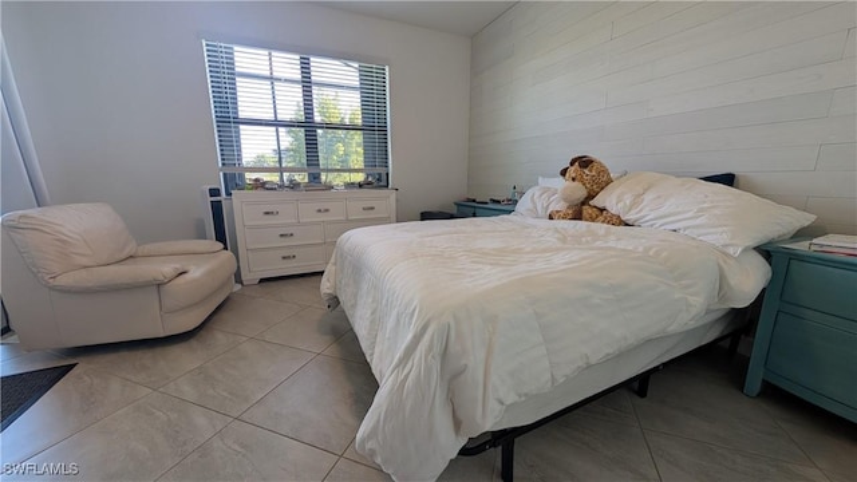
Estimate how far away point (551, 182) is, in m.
2.46
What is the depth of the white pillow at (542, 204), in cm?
218.6
